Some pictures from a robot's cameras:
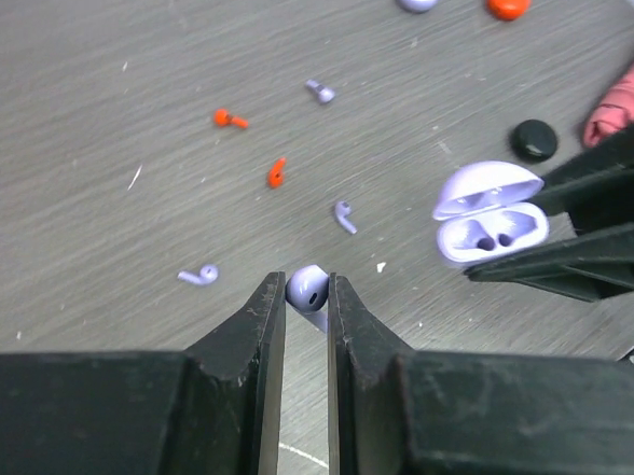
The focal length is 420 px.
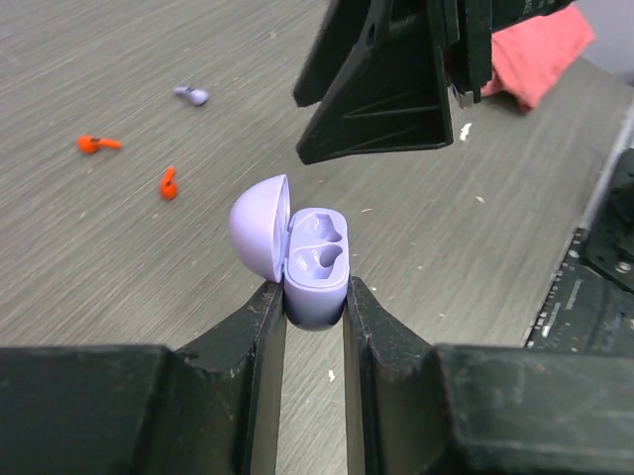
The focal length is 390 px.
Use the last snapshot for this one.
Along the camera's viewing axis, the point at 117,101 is 0.36 m out.
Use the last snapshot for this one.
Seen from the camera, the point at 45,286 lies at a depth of 0.27 m.
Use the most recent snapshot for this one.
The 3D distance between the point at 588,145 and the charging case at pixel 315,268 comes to 0.49 m.
